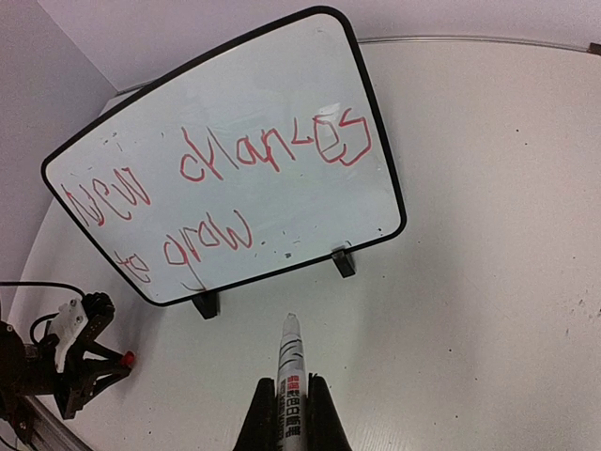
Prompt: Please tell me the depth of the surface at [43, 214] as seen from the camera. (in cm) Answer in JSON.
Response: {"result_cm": 62.1}

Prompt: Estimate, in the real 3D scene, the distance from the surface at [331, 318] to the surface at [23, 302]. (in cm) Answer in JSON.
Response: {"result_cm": 64.1}

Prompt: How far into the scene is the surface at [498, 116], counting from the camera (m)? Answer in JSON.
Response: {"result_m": 0.333}

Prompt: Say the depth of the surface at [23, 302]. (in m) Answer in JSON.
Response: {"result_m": 0.506}

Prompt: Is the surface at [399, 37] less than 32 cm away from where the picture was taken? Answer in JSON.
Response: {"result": false}

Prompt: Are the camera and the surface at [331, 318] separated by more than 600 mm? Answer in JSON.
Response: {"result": false}

